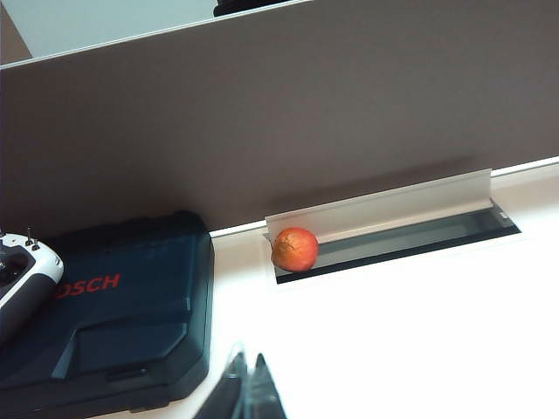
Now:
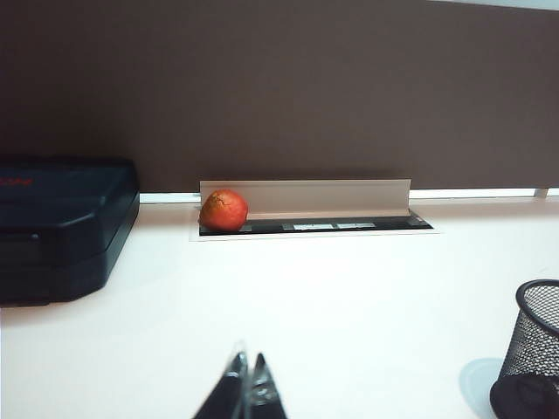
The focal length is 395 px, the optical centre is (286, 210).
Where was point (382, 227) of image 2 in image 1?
[460, 238]
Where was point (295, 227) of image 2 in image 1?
[369, 251]
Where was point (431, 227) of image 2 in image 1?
[515, 229]
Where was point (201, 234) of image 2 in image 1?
[277, 279]
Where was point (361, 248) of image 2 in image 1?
[442, 279]
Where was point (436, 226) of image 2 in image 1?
[521, 225]
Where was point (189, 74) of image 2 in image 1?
[231, 121]
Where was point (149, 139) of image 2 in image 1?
[207, 187]
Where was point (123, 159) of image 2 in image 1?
[188, 212]
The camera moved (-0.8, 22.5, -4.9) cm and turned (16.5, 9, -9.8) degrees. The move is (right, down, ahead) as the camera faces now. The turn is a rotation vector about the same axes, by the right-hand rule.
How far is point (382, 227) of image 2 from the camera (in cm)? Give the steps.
Same point in image 1: (460, 238)
Lens distortion: small
Corrected for the turn = (460, 238) rotated by (-16.5, -9, 9.8) degrees = (383, 378)
Parallax in y = 378 - 227 = 151 px
Pixels from centre = 378 - 210 = 168 px
Depth = (focal length * move down - pixels from centre * move ahead) / parallax = (395 * 22.5 - 168 * (-4.9)) / 151 = (8887.5 - (-823.2)) / 151 = 9710.7 / 151 = 64.3 cm
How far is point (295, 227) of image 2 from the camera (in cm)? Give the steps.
Same point in image 1: (369, 251)
Lens distortion: small
Corrected for the turn = (369, 251) rotated by (-16.5, -9, 9.8) degrees = (291, 380)
Parallax in y = 380 - 227 = 153 px
Pixels from centre = 380 - 210 = 170 px
Depth = (focal length * move down - pixels from centre * move ahead) / parallax = (395 * 22.5 - 170 * (-4.9)) / 153 = (8887.5 - (-833)) / 153 = 9720.5 / 153 = 63.5 cm
